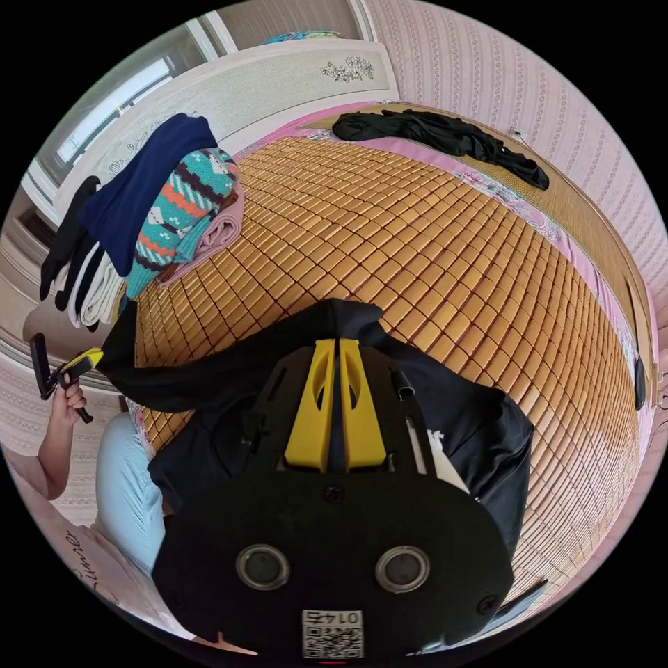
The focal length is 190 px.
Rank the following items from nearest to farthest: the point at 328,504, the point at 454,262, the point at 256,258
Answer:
the point at 328,504
the point at 454,262
the point at 256,258

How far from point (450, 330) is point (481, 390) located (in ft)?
0.25

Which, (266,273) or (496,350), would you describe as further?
(266,273)

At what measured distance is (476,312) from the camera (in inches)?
7.92

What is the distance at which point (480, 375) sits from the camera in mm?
182

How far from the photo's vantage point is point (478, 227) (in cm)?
23.6

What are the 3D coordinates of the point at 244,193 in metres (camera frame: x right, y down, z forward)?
(-0.216, -0.354, 0.362)

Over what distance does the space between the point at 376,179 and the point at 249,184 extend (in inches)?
12.58

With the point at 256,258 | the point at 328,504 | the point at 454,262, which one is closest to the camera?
the point at 328,504

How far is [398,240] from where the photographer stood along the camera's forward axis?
246 millimetres

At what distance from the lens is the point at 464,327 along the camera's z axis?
19.9 centimetres

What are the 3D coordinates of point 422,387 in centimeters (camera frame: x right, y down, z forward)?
(9.2, 4.9, 18.7)

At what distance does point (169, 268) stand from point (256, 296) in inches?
8.36

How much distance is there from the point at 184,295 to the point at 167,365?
127 millimetres

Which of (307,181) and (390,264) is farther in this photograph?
(307,181)

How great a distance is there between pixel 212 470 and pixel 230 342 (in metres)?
0.17

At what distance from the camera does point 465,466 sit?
6.11 inches

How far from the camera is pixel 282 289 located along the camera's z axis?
0.817ft

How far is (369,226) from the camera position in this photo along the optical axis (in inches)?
10.17

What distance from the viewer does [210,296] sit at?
27.3 centimetres

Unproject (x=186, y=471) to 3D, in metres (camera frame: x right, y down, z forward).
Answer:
(-0.202, 0.178, 0.184)

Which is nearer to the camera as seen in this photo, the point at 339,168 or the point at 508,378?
the point at 508,378

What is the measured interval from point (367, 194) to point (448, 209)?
0.472 feet
